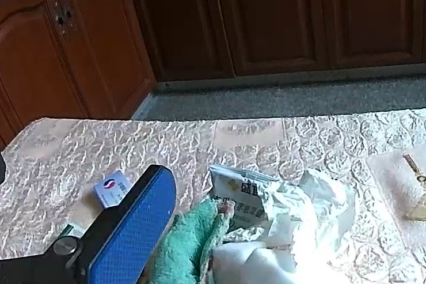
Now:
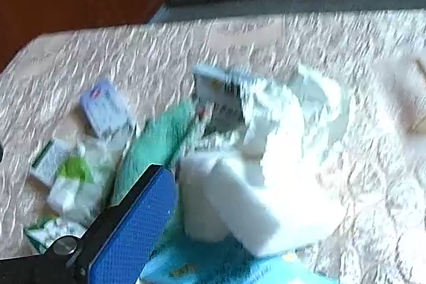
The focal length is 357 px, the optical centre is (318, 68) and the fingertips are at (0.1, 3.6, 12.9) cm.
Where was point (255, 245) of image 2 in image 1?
out of view
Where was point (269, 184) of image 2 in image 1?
[298, 268]
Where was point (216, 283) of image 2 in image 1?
out of view
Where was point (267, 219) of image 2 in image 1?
out of view
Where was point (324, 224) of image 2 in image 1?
out of view
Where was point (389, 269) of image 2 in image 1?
out of view
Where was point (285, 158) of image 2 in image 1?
[304, 248]
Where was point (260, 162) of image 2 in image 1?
[290, 252]
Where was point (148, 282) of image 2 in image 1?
out of view
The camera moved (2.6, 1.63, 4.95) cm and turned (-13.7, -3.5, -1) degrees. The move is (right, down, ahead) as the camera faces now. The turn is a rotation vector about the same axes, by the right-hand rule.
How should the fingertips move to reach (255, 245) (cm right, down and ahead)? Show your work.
Same point in image 1: out of view, so can't triangulate
Depth: about 17.2 cm
Right of the camera: about -3.4 cm
Down from the camera: about 9.5 cm
Offset = (right, down, depth) - fingertips = (-3.4, 9.5, 17.2) - (0.1, 3.6, 12.9) = (-3.5, 5.9, 4.3) cm
Between the fingers? no
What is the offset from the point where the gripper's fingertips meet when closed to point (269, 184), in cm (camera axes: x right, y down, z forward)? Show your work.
Same point in image 1: (298, 268)
Lens distortion: large, but it mostly cancels out here
Corrected for the turn = (298, 268) rotated by (13.7, 3.5, 1) degrees = (318, 167)
Disparity in x = 318 - 269 = 49 px
Pixels from centre = 318 - 318 = 0 px
Depth = (focal length * move right - pixels from centre * move ahead) / disparity = (357 * 2.6 - 0 * 4.95) / 49 = (928.2 - 0) / 49 = 928.2 / 49 = 18.9 cm
Right of the camera: about -2.7 cm
Down from the camera: about 6.4 cm
Offset = (right, down, depth) - fingertips = (-2.7, 6.4, 18.9) - (0.1, 3.6, 12.9) = (-2.8, 2.8, 6.0) cm
Between the fingers? no
